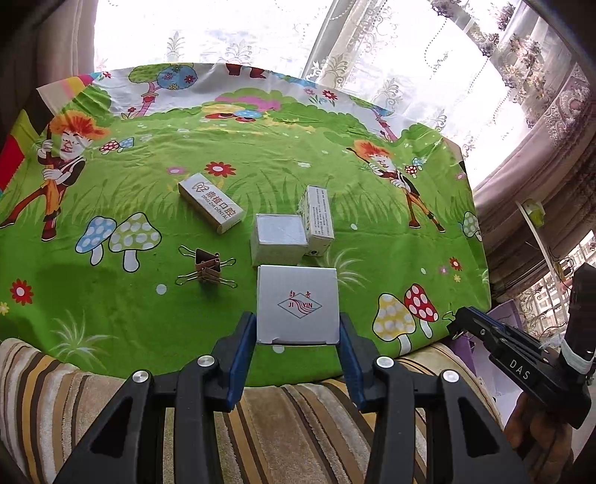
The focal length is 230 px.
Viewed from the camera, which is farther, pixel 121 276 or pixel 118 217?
pixel 118 217

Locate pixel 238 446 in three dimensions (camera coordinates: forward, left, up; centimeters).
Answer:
(9.3, 3.1, -10.6)

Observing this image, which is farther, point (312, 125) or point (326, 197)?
point (312, 125)

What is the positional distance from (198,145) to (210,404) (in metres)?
0.330

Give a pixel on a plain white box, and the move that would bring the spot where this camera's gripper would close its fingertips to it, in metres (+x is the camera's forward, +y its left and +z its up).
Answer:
[278, 238], offset (0.059, 0.012, 0.050)

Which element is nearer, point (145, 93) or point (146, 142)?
point (146, 142)

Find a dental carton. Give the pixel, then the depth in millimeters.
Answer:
(211,203), 218 millimeters

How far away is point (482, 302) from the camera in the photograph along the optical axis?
30.3cm

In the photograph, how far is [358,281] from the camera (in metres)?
0.242

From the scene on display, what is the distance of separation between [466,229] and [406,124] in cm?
32.8

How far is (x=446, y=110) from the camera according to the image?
55.5cm

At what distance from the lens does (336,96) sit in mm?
506

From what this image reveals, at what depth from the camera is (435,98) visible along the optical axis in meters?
0.523

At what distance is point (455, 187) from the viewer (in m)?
0.390

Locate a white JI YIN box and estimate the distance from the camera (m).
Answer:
(297,303), 0.109 m

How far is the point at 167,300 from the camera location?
0.171 meters

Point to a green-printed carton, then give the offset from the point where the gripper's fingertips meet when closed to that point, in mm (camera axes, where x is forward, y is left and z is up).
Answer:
[319, 220], offset (94, -25, 72)

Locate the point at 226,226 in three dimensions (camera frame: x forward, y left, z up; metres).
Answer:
(0.219, 0.066, 0.030)

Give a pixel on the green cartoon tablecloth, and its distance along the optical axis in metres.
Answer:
(261,156), 0.312 metres

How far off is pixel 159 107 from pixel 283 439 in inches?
21.05

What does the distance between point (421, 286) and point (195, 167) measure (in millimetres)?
336

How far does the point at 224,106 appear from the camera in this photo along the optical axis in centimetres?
38.3
